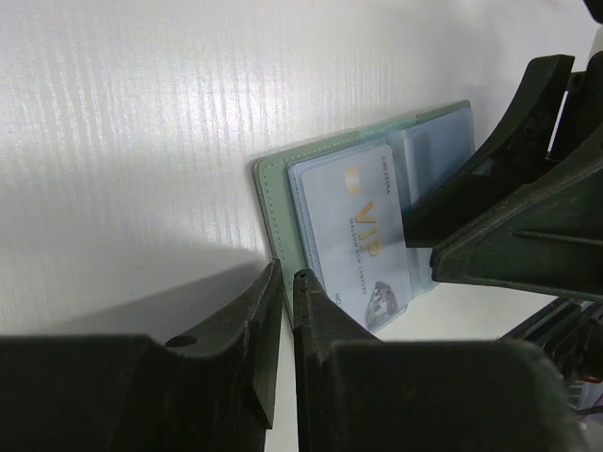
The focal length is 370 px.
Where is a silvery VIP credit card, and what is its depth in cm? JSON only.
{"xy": [350, 192], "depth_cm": 17.1}
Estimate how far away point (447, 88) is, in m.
0.22
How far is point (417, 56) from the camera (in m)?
0.20
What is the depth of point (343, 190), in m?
0.17
